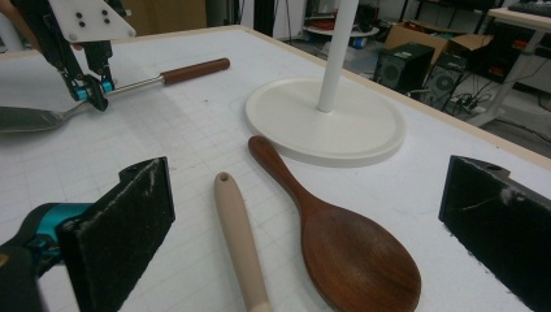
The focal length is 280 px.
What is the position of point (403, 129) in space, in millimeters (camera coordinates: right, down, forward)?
(156, -32, 346)

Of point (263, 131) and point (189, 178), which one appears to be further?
point (263, 131)

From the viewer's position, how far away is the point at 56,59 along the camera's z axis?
11.33 inches

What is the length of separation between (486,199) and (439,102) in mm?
1721

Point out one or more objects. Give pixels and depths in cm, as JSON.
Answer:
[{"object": "dark wooden spoon", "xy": [351, 254], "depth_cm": 19.9}, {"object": "pale wooden handle", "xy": [241, 239], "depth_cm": 20.2}]

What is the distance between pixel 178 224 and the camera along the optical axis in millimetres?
227

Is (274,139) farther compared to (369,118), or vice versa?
(369,118)

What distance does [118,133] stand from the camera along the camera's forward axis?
0.320m

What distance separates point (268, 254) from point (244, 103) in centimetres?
23.8

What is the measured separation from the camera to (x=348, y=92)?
41.9 cm

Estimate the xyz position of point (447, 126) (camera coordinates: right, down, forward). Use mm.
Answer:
(233, -39, 381)

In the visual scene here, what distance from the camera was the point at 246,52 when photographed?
56.2 cm

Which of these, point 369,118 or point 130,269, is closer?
point 130,269

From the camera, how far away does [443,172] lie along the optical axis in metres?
0.302

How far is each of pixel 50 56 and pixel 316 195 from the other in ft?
0.982

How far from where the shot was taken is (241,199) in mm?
234

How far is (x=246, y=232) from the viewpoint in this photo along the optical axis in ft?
0.680

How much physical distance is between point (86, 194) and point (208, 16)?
7.723ft
